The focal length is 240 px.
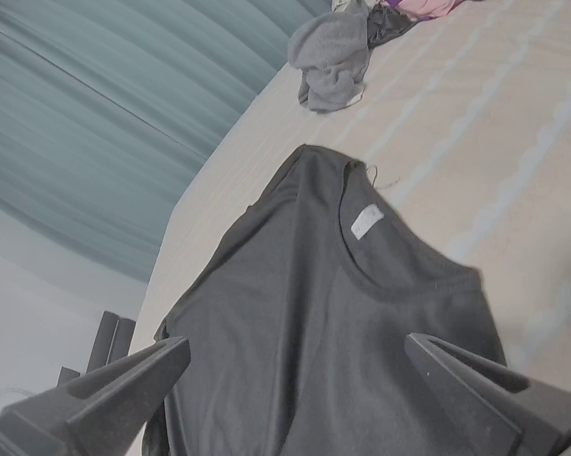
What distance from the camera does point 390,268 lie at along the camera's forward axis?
0.174 metres

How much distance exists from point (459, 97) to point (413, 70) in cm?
11.2

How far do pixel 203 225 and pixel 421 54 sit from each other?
628 mm

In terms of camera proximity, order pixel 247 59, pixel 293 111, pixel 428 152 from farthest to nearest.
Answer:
pixel 247 59 → pixel 293 111 → pixel 428 152

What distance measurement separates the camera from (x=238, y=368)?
0.835 ft

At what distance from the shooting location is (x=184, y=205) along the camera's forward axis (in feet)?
3.820

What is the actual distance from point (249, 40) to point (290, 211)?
1.402 meters

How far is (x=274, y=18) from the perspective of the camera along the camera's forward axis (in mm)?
1108

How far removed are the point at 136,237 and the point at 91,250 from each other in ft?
1.965

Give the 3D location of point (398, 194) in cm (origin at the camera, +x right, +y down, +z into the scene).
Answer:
(10.4, -3.0, 20.4)

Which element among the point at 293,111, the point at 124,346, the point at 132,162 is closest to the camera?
the point at 293,111

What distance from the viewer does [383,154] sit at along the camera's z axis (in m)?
0.241

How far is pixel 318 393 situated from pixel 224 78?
1.606 metres

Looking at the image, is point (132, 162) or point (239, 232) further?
point (132, 162)

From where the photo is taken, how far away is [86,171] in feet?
4.892

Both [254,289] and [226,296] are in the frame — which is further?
[226,296]

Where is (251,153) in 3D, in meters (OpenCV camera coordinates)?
(-0.095, -0.204, 0.633)

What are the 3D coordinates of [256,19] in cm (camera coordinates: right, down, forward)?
(-17.6, -121.6, 110.1)

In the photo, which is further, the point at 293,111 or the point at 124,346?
the point at 124,346

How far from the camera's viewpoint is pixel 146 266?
2232 millimetres

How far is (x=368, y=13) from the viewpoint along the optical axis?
14.28 inches

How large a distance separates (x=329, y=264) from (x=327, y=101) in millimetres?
279

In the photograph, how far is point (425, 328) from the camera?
0.130 m
